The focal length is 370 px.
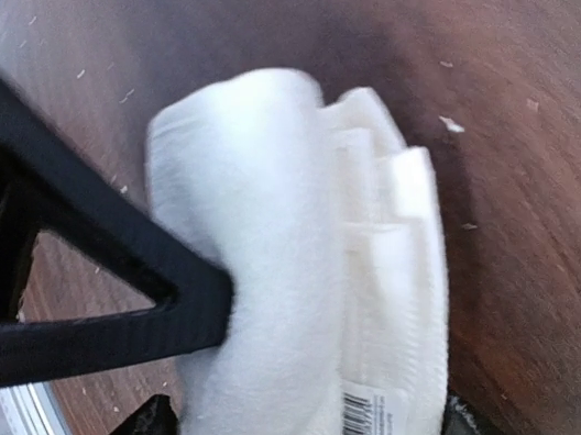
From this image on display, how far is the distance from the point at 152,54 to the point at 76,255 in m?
0.11

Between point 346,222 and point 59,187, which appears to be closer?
point 59,187

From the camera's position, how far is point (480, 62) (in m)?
0.09

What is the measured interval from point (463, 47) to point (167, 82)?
4.48 inches

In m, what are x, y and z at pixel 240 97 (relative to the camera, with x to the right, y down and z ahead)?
(-0.011, -0.026, 0.078)

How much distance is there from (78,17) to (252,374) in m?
0.24

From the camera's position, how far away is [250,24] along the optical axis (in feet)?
0.41

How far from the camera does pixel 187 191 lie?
8.4 cm

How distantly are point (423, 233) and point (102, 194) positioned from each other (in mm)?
72

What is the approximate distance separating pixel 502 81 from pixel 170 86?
4.83 inches

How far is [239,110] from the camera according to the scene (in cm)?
7.8

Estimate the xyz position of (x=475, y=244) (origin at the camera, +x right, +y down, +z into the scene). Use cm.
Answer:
(4.8, 0.7, 8.9)

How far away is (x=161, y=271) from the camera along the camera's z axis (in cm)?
7.3

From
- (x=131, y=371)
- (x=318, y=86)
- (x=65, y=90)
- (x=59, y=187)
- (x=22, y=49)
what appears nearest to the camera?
(x=59, y=187)

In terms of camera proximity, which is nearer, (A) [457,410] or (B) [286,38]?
(A) [457,410]

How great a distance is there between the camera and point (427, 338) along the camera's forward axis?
0.08 m

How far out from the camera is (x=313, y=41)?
112mm

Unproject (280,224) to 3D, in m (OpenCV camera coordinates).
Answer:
(-0.002, 0.001, 0.078)

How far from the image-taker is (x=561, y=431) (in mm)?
74

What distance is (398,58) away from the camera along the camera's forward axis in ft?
0.32

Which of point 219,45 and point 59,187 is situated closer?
point 59,187

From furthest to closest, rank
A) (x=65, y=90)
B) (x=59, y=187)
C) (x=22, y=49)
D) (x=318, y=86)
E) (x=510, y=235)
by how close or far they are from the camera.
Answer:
1. (x=22, y=49)
2. (x=65, y=90)
3. (x=318, y=86)
4. (x=510, y=235)
5. (x=59, y=187)

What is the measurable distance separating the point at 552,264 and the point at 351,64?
8.1 cm
